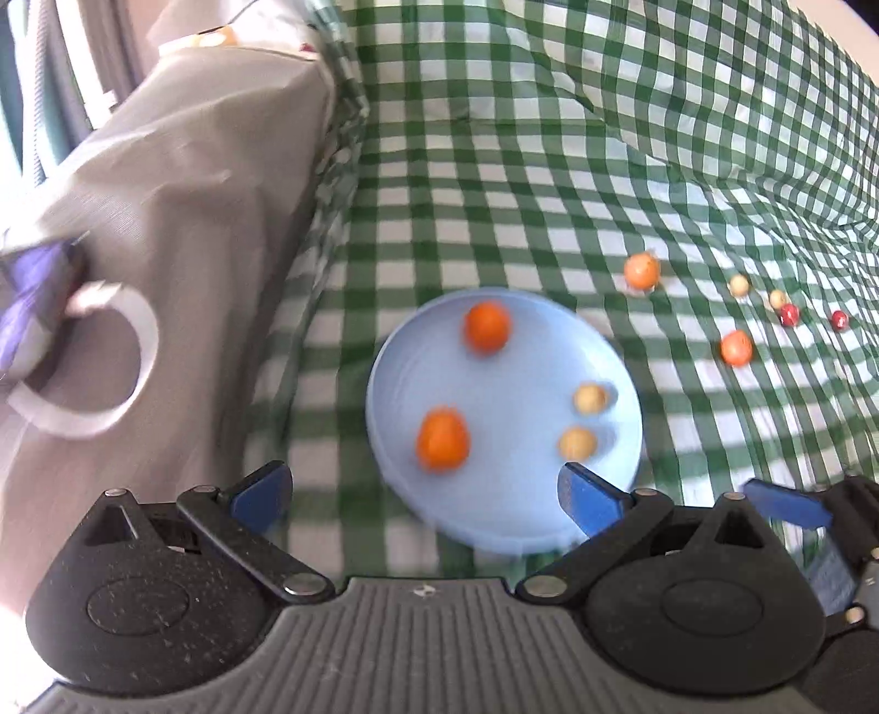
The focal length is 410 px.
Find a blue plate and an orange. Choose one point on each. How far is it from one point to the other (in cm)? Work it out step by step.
Blue plate: pixel (499, 504), depth: about 24.7 cm
Orange: pixel (444, 440), depth: about 24.1 cm
Offset in the image plane: about 5.6 cm
Depth offset = 24.7 - 24.1 = 0.6 cm
Distance = sqrt(offset in the image plane^2 + depth offset^2) = sqrt(5.6^2 + 0.6^2) = 5.6 cm
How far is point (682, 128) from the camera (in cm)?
46.3
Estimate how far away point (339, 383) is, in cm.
28.7
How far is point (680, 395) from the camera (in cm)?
30.7
